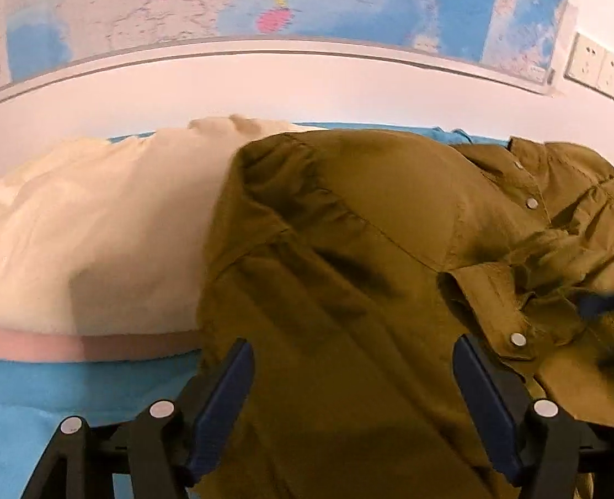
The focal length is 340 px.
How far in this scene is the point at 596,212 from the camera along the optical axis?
305 millimetres

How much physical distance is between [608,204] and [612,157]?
34.1 centimetres

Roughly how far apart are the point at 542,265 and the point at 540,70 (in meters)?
0.35

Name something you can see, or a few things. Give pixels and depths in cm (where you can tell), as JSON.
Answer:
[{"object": "olive-green button-front garment", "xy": [362, 260]}, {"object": "blue bed sheet", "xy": [47, 404]}, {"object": "cream pillow", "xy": [75, 233], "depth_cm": 20.0}]

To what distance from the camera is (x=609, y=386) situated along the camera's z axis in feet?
0.59

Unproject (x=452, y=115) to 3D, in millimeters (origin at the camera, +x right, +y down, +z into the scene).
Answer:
(203, -194, 428)

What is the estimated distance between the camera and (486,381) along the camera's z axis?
0.08 m

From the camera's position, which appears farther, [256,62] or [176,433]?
[256,62]

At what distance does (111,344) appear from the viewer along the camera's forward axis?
20.6 cm

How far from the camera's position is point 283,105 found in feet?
1.32

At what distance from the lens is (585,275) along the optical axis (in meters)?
0.24

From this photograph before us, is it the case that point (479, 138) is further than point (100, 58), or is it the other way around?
point (479, 138)

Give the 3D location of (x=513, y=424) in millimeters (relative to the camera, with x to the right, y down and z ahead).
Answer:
(47, 42, 61)

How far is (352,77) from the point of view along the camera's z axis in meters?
0.39

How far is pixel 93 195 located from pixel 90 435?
0.20 meters

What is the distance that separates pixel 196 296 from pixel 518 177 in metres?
0.36

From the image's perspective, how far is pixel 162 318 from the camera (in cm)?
21.0

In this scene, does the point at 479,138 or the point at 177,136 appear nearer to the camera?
the point at 177,136
